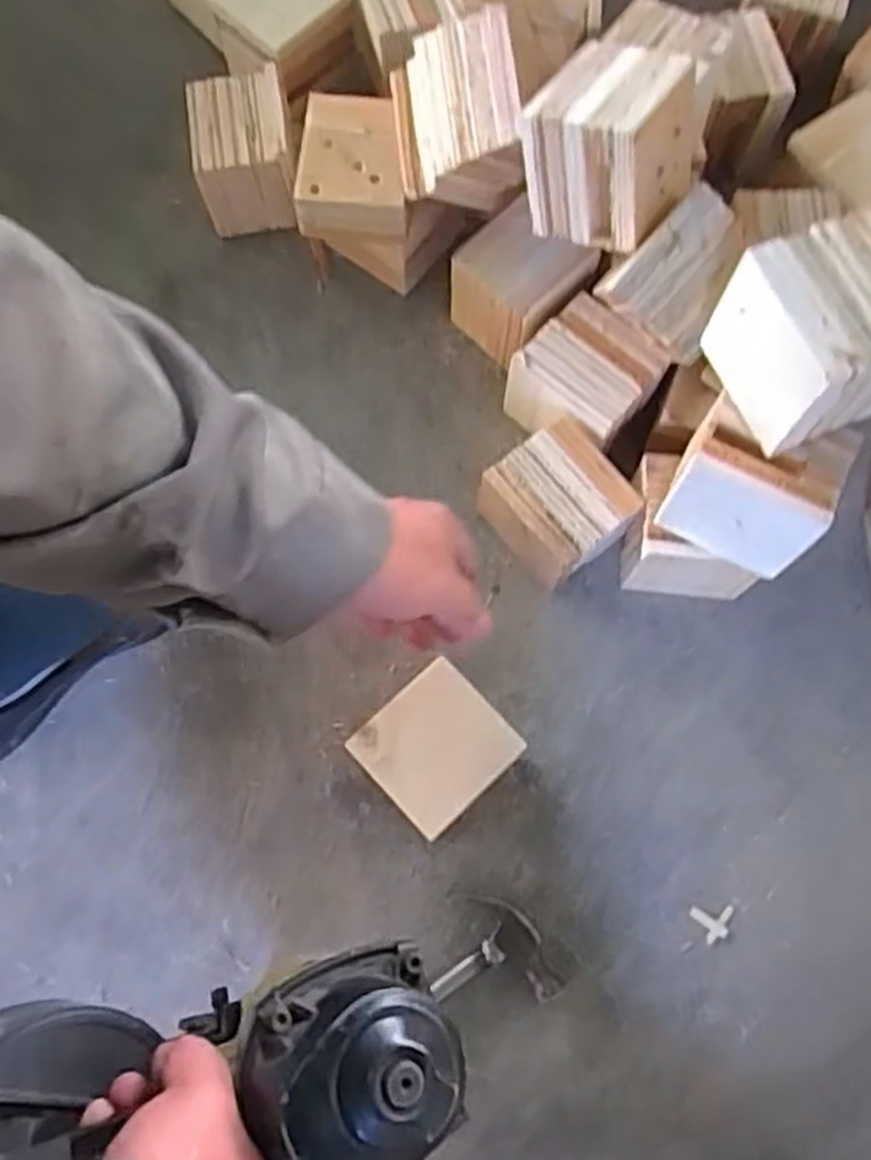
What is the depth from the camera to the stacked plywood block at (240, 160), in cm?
75.3
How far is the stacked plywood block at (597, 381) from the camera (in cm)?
68.6
